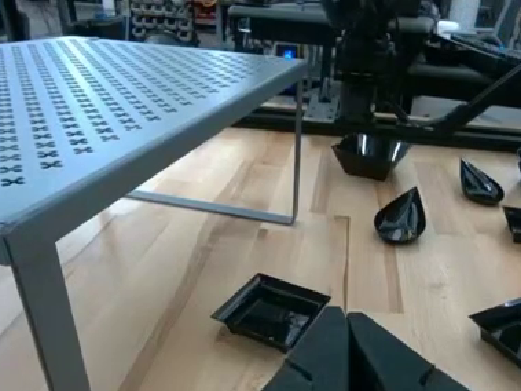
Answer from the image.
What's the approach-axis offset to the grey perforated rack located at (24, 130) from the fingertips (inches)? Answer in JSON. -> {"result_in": 3.6}
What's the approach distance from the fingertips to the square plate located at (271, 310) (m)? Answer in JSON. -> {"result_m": 0.197}
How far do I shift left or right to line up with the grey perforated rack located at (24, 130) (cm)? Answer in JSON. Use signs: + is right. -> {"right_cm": -13.0}
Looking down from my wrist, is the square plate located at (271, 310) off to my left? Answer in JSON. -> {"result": true}
